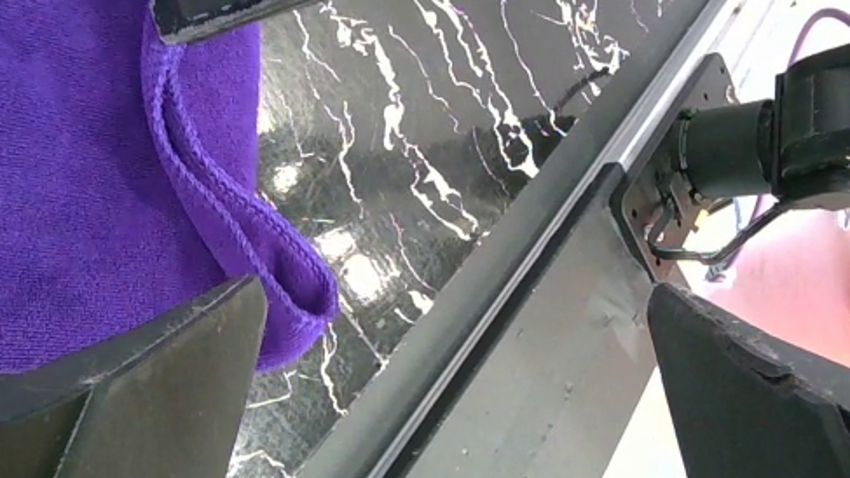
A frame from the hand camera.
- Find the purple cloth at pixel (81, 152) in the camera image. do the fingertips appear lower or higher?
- lower
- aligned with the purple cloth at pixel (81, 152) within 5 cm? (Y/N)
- N
